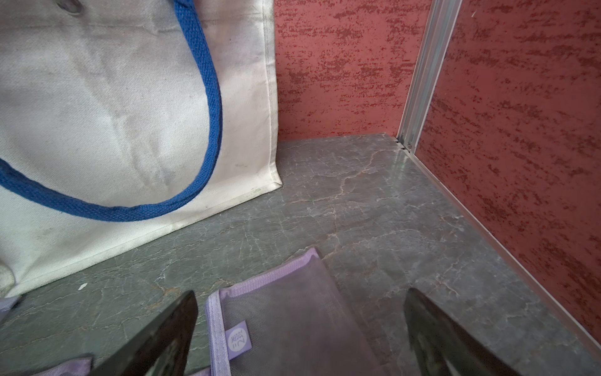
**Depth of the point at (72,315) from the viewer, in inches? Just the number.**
7.7

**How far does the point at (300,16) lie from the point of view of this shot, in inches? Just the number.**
13.8

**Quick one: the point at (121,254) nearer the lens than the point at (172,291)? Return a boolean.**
False

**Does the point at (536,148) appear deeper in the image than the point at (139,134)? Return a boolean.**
True

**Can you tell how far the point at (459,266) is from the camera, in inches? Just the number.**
8.7

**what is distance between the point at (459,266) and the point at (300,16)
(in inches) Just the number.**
15.7

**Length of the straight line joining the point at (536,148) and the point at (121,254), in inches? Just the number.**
19.8

